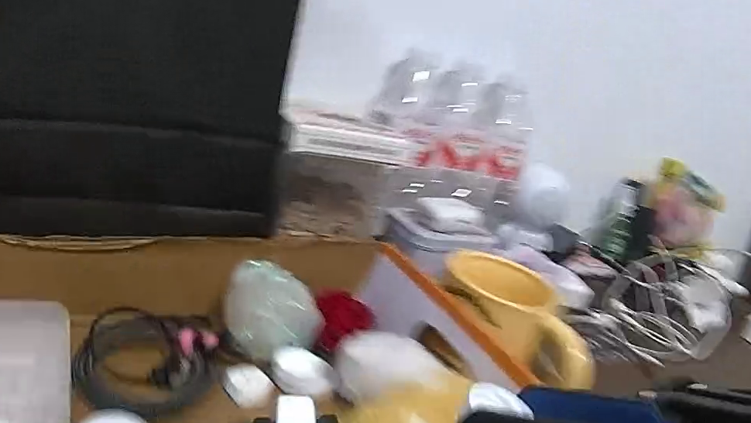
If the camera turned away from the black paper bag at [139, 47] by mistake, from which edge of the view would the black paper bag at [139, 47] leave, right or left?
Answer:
left
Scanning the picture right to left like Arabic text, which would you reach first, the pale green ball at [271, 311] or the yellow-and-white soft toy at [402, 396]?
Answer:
the yellow-and-white soft toy
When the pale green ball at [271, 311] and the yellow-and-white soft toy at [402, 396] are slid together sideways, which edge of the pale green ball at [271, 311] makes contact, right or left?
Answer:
right
